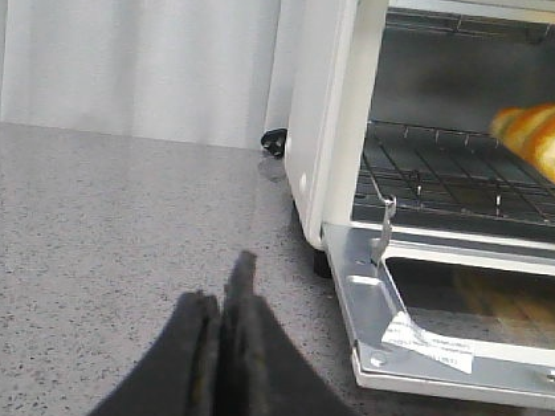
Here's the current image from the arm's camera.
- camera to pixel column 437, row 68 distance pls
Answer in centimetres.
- 62.3 centimetres
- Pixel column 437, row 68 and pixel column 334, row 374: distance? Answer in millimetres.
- 384 millimetres
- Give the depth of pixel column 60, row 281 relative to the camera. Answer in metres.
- 0.382 metres
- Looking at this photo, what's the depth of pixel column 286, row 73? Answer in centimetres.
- 76.6 centimetres
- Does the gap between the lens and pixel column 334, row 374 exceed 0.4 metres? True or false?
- False
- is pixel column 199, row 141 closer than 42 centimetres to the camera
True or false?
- False
